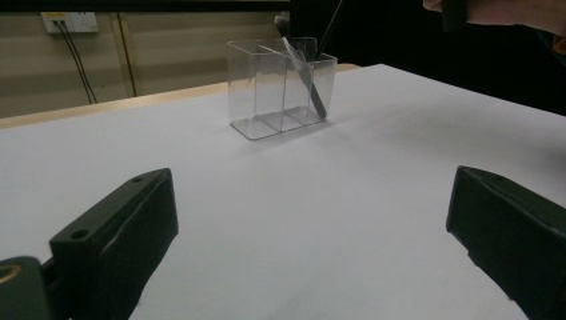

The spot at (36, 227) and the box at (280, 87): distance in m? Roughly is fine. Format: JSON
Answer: {"estimate_m": 0.25}
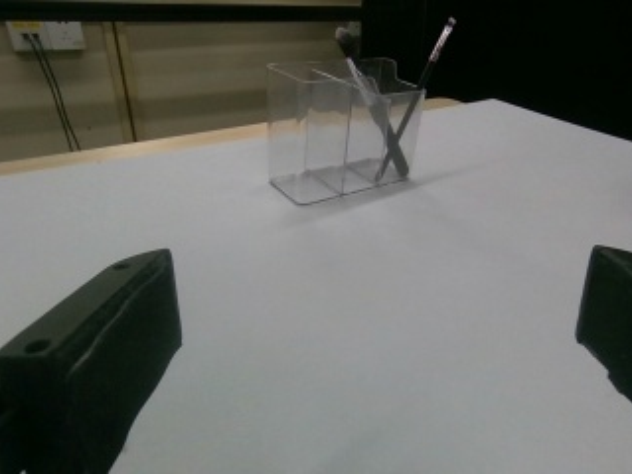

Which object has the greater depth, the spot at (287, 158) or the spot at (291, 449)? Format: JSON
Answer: {"estimate": "spot at (287, 158)"}
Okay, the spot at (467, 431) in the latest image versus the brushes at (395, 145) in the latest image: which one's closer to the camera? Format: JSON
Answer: {"estimate": "spot at (467, 431) in the latest image"}
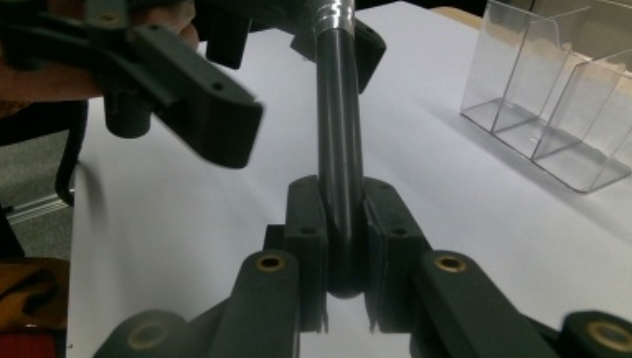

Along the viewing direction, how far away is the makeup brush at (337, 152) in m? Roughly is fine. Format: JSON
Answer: {"estimate_m": 0.09}
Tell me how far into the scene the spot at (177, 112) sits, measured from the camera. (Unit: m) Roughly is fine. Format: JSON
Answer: {"estimate_m": 0.09}
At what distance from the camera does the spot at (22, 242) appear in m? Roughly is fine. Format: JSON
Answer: {"estimate_m": 1.04}
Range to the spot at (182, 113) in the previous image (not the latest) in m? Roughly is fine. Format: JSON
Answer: {"estimate_m": 1.52}
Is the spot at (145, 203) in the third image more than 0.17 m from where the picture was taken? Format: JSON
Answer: {"estimate": true}
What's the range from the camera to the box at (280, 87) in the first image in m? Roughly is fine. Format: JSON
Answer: {"estimate_m": 0.33}
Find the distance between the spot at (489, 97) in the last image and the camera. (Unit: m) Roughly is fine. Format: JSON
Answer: {"estimate_m": 0.30}
